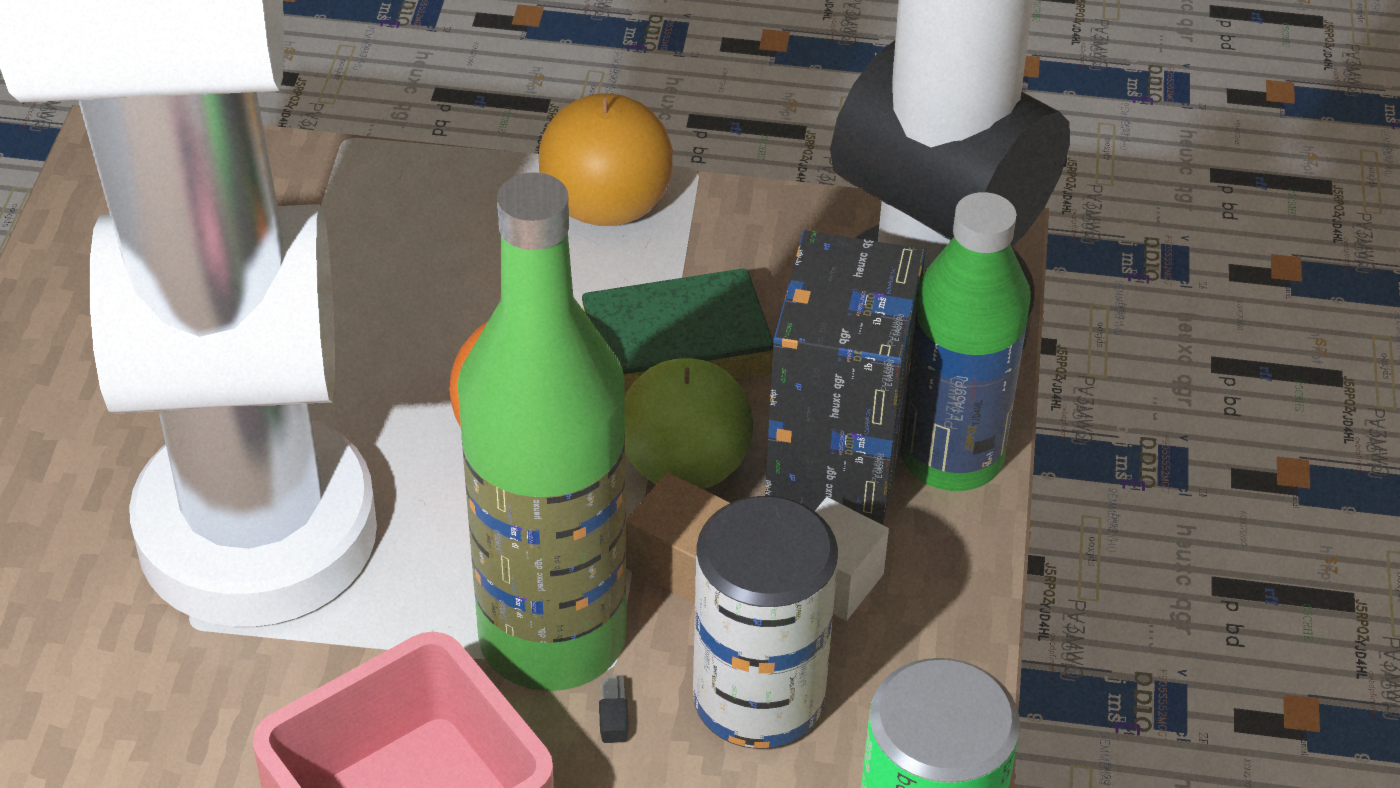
The bottle at 544,460 and the sponge at 685,323 differ in depth, and the closer of them is the bottle.
Comparing the surface at 1073,380 and the surface at 942,232, the more distant object is the surface at 1073,380.
Between the surface at 860,534 and the surface at 1082,135, the more distant from the lens is the surface at 1082,135.
The estimated depth of the plug at 613,710 from the camera is 4.0 ft.
In camera coordinates, the surface at 930,375 has a depth of 4.2 ft.
The surface at 193,767 appears at a camera distance of 3.9 ft.
The estimated distance from the bottle at 544,460 to the plug at 613,710 is 0.6 ft.
Taking depth into account, the sponge at 685,323 and the surface at 930,375 are 0.5 ft apart.
